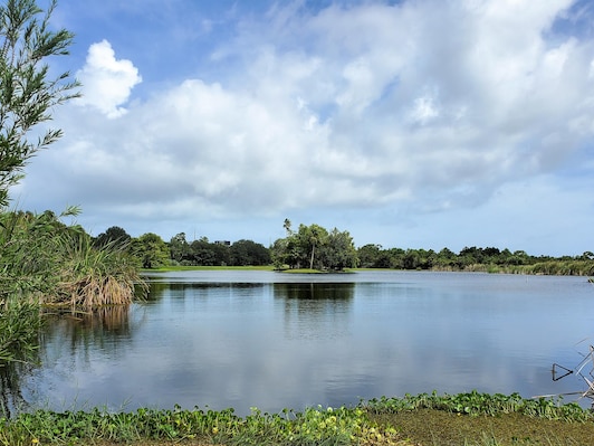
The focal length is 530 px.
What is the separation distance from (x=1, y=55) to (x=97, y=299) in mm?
17938

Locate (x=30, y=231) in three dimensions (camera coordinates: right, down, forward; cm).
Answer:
(-289, 10, 588)

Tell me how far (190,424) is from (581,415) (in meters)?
4.83

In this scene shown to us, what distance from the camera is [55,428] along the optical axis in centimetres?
545

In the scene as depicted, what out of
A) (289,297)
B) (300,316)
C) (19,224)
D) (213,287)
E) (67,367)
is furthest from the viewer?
(213,287)

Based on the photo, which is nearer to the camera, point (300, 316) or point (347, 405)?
point (347, 405)

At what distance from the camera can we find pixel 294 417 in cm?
720

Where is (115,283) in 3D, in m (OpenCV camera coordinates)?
(-7.75, 2.58, 23.00)

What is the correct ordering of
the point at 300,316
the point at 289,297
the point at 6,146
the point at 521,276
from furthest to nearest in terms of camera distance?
1. the point at 521,276
2. the point at 289,297
3. the point at 300,316
4. the point at 6,146

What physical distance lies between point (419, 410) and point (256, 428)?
256 centimetres

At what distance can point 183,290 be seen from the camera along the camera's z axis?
34.6m

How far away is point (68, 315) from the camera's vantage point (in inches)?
786

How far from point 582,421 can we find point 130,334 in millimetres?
11898

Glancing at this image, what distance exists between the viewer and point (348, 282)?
50184 mm

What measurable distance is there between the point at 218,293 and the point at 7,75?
27267 millimetres

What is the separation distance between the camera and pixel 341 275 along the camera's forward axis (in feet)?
237

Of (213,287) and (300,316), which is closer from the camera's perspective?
(300,316)

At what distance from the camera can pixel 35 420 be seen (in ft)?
19.0

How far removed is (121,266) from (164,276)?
119 feet

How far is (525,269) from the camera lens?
76.1 meters

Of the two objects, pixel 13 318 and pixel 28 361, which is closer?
pixel 13 318

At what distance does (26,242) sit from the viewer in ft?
17.8

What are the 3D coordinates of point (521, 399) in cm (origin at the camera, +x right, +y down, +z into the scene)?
(314, 246, 727)
